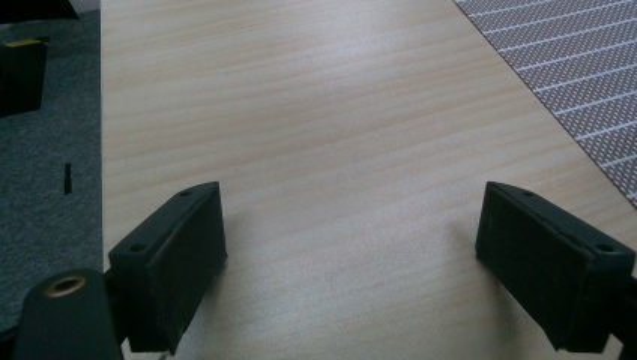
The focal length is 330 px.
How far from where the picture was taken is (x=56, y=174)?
3.022 ft

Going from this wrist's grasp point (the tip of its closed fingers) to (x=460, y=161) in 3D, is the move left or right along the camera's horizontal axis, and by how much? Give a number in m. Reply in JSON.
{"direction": "right", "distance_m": 0.042}

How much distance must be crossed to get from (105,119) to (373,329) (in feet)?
0.410

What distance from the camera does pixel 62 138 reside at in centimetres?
98.0

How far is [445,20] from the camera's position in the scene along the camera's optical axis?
0.157m

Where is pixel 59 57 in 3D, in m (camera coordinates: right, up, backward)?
(-0.921, 0.435, -1.146)

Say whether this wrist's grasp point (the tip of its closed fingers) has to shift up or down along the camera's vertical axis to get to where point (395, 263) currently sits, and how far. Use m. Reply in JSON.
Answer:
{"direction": "down", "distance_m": 0.018}

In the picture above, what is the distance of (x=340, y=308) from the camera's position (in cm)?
9.3

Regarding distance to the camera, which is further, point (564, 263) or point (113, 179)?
point (113, 179)

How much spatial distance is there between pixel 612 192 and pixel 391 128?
7.8 centimetres

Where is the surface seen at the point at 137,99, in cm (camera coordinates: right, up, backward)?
(-7.4, 3.3, -13.2)

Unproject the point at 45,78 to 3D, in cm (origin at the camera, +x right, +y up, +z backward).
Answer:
(-92.8, 34.5, -109.8)

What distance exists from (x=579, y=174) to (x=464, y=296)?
65mm

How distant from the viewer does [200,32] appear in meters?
0.153

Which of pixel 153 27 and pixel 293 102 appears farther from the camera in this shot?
pixel 153 27

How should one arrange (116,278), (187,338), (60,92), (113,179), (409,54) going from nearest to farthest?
(116,278)
(187,338)
(113,179)
(409,54)
(60,92)

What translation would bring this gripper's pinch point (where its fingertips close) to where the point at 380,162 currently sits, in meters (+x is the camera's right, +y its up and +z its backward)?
(0.013, 0.014, -0.004)

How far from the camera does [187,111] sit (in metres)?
0.129

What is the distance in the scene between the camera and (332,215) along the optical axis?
108mm

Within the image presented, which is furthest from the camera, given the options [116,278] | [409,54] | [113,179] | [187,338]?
[409,54]

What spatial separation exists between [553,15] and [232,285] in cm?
19.1

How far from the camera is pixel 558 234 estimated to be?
2.51 inches

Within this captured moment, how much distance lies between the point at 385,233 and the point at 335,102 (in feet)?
0.187

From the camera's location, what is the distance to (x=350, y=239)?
10.4 centimetres

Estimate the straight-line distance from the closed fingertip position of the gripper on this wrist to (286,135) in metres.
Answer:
0.034

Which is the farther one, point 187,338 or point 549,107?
point 549,107
